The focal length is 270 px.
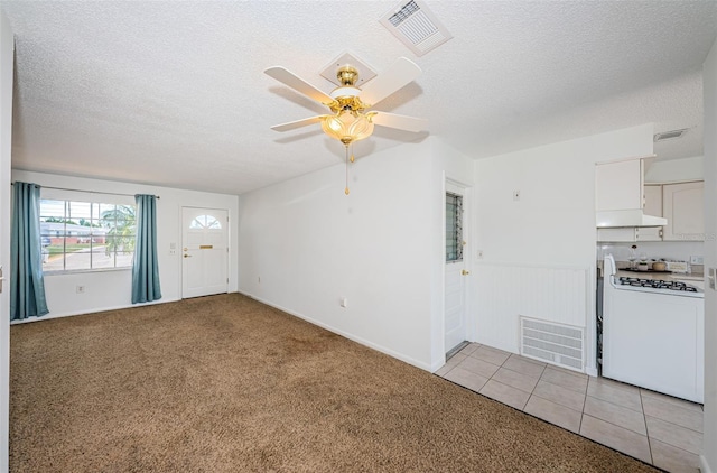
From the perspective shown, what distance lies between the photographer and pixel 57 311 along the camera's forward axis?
4.36 metres

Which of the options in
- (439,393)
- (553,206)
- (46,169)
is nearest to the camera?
(439,393)

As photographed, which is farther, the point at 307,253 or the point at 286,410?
the point at 307,253

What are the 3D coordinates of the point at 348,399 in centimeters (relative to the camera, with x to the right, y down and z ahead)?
(-8, 133, 222)

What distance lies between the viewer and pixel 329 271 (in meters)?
3.85

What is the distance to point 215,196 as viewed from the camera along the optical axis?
599cm

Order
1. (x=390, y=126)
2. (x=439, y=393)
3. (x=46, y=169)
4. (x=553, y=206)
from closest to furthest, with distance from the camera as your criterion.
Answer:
(x=390, y=126), (x=439, y=393), (x=553, y=206), (x=46, y=169)

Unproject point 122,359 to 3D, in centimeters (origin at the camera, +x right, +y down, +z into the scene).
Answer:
(-252, 131, 292)

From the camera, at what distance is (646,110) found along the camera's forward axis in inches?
83.8

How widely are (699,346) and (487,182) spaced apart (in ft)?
7.36

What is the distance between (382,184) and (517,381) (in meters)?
2.36

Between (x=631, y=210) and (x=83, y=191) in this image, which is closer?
(x=631, y=210)

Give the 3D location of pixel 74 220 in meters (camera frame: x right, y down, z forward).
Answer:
(-4.69, -0.27, 4.51)

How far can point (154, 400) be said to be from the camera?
2197 mm

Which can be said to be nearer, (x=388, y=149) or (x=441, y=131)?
(x=441, y=131)

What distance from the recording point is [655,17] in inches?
49.6

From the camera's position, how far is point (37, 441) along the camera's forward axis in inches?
69.1

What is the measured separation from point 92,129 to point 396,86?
296cm

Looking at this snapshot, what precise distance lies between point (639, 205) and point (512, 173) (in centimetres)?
111

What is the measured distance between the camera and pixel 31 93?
1.93 meters

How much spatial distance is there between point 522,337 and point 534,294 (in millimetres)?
511

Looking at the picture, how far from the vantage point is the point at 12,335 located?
3.51m

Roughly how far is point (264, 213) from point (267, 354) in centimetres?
298
